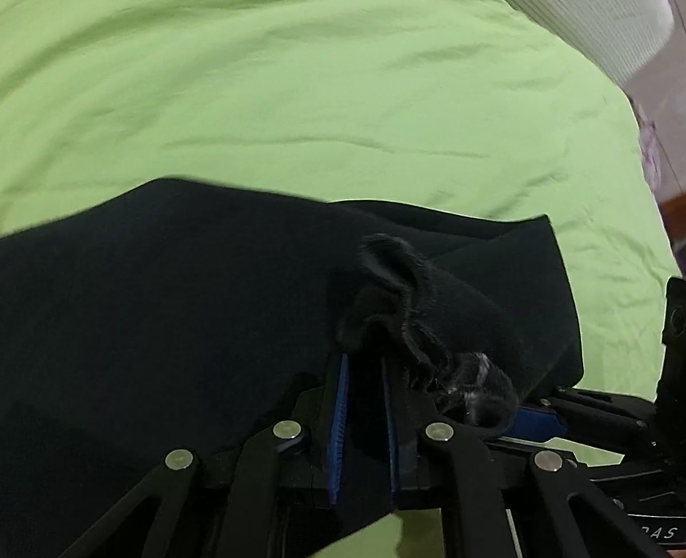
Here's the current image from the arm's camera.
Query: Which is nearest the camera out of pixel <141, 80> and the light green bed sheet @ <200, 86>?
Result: pixel <141, 80>
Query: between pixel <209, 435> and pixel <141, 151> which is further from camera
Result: pixel <141, 151>
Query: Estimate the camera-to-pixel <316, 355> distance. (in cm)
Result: 15.9 cm
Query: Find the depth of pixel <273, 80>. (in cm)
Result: 20.8 cm
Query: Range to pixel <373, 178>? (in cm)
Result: 21.4 cm
